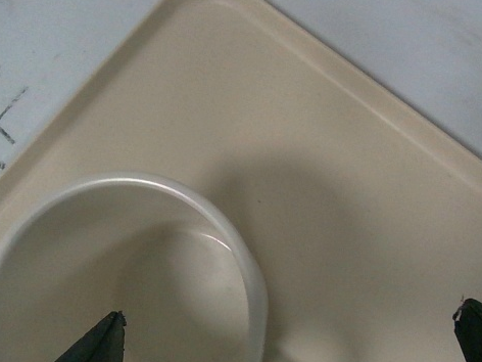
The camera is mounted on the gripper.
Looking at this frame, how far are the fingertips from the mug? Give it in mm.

114 mm

